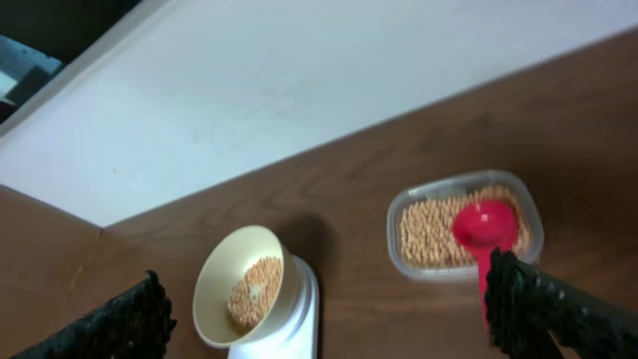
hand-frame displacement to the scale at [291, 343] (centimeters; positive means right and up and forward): -3.5, -32.3, 23.9
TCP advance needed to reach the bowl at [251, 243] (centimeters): 35.1
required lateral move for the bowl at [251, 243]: left
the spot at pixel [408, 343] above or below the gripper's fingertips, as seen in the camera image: below
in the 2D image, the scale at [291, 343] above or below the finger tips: below
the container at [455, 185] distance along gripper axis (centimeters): 28.4
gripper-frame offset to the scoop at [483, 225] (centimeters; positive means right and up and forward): 18.8, -12.9, 23.7
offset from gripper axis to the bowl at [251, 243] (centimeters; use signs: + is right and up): -10.4, -23.7
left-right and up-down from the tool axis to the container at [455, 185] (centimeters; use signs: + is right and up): 16.8, -10.2
